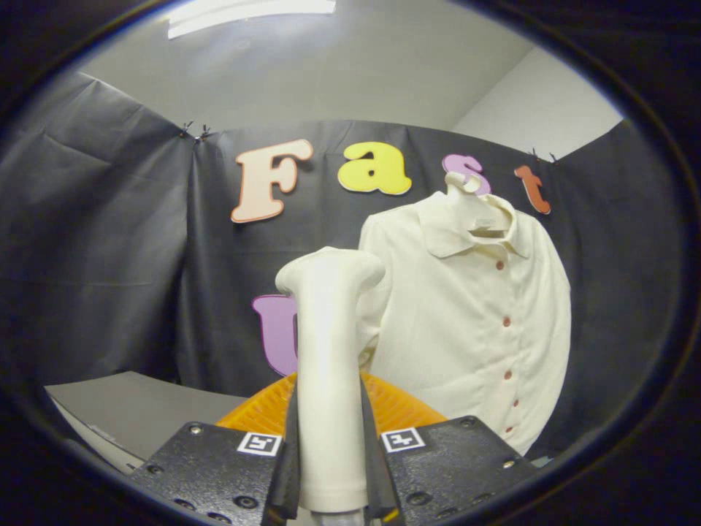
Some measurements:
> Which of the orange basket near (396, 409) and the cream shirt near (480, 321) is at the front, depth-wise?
the orange basket
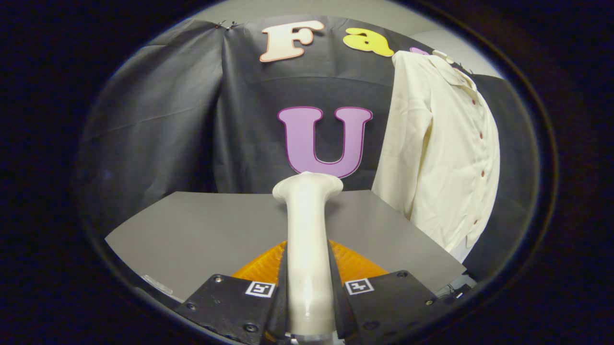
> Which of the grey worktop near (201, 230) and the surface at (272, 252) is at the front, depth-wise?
the surface at (272, 252)
